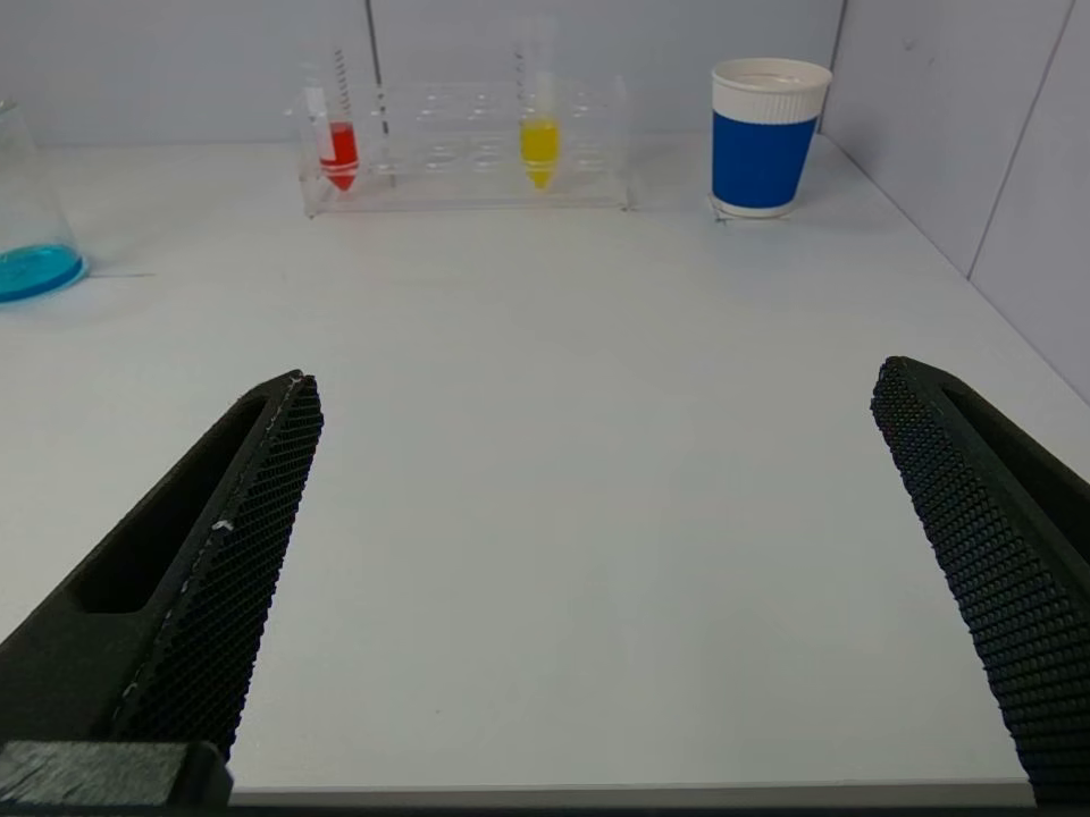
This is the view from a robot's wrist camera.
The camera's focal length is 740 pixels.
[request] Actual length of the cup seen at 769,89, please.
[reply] The longest measurement of the cup seen at 769,89 is around 0.11 m.
